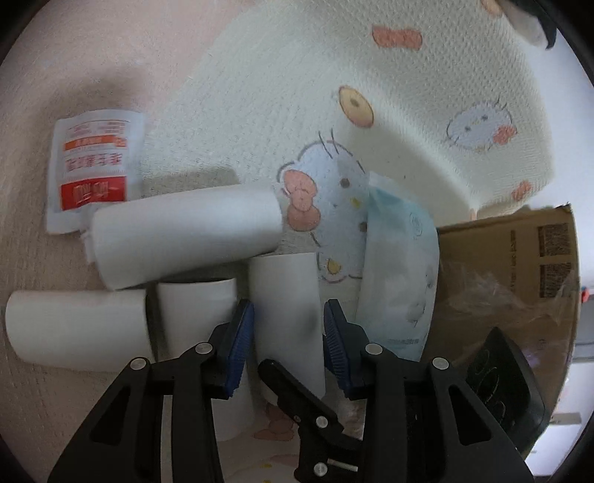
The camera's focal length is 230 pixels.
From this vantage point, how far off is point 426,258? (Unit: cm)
17.5

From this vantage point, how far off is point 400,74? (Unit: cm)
20.2

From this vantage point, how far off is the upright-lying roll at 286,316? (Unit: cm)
12.2

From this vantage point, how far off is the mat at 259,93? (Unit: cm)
16.3

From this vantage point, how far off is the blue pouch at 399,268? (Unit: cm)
16.6

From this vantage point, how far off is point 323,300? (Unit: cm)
18.0

